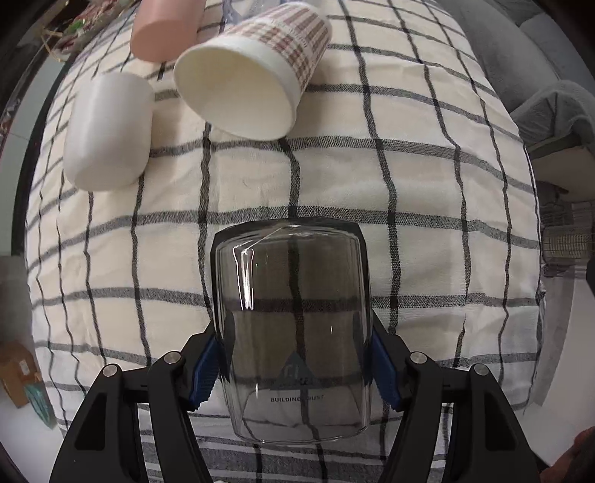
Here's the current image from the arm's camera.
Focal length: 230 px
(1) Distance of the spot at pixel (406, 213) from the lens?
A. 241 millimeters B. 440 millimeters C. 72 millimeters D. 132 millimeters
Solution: D.
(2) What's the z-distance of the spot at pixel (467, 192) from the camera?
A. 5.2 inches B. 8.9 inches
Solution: A.
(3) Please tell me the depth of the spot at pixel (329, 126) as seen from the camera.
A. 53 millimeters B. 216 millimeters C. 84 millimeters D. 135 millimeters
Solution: D.
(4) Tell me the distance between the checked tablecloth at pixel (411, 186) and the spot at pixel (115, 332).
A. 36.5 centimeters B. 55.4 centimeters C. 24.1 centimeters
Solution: C.
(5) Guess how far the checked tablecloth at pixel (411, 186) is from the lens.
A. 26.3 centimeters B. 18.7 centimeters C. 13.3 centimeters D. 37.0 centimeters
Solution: C.
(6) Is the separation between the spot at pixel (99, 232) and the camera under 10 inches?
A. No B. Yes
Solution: B.
